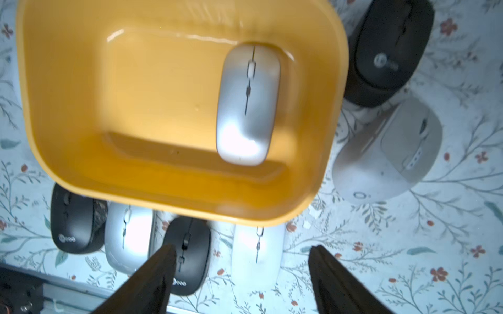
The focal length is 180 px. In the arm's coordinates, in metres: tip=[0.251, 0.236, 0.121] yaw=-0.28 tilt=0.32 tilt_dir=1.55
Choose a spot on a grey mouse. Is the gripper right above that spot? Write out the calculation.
Grey mouse: pixel (130, 223)
Spot straight below the gripper: (252, 190)
Error right in the image ≈ -0.144 m
Error up in the image ≈ -0.043 m
Image right, in the arm's axes = (cos(yaw), sin(yaw)) = (cos(-0.28), sin(-0.28)) = (0.961, -0.276)
Image up, in the arm's axes = (-sin(yaw), cos(yaw)) = (0.276, 0.961)
Move = error right * image right + error up * image up = -0.144 * (0.961, -0.276) + (-0.043) * (0.276, 0.961) = (-0.150, -0.002) m
New position = tip + move = (0.251, 0.236) + (-0.150, -0.002) = (0.101, 0.234) m
Length of the move = sqrt((-0.150)^2 + (-0.002)^2) = 0.150 m
Lined up (within 0.02 m)? 0.150 >= 0.02, so no
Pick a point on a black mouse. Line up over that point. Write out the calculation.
Black mouse: pixel (388, 39)
Spot straight below the gripper: (252, 190)
Error right in the image ≈ 0.120 m
Error up in the image ≈ 0.134 m
Image right, in the arm's axes = (cos(yaw), sin(yaw)) = (cos(-0.28), sin(-0.28)) = (0.961, -0.276)
Image up, in the arm's axes = (-sin(yaw), cos(yaw)) = (0.276, 0.961)
Move = error right * image right + error up * image up = 0.120 * (0.961, -0.276) + 0.134 * (0.276, 0.961) = (0.152, 0.096) m
New position = tip + move = (0.251, 0.236) + (0.152, 0.096) = (0.403, 0.332) m
Length of the move = sqrt(0.152^2 + 0.096^2) = 0.180 m
Lined up before the move (within 0.02 m)? 0.180 >= 0.02, so no
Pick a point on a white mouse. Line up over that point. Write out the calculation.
White mouse: pixel (388, 157)
Spot straight below the gripper: (252, 190)
Error right in the image ≈ 0.121 m
Error up in the image ≈ 0.038 m
Image right, in the arm's axes = (cos(yaw), sin(yaw)) = (cos(-0.28), sin(-0.28)) = (0.961, -0.276)
Image up, in the arm's axes = (-sin(yaw), cos(yaw)) = (0.276, 0.961)
Move = error right * image right + error up * image up = 0.121 * (0.961, -0.276) + 0.038 * (0.276, 0.961) = (0.127, 0.003) m
New position = tip + move = (0.251, 0.236) + (0.127, 0.003) = (0.378, 0.239) m
Length of the move = sqrt(0.127^2 + 0.003^2) = 0.127 m
Lined up before the move (within 0.02 m)? 0.127 >= 0.02, so no
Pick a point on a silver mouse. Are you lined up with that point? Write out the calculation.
Silver mouse: pixel (250, 74)
Spot straight below the gripper: (252, 190)
Error right in the image ≈ -0.003 m
Error up in the image ≈ 0.108 m
Image right, in the arm's axes = (cos(yaw), sin(yaw)) = (cos(-0.28), sin(-0.28)) = (0.961, -0.276)
Image up, in the arm's axes = (-sin(yaw), cos(yaw)) = (0.276, 0.961)
Move = error right * image right + error up * image up = -0.003 * (0.961, -0.276) + 0.108 * (0.276, 0.961) = (0.027, 0.105) m
New position = tip + move = (0.251, 0.236) + (0.027, 0.105) = (0.278, 0.341) m
Length of the move = sqrt(0.027^2 + 0.105^2) = 0.108 m
Lined up (within 0.02 m)? 0.108 >= 0.02, so no
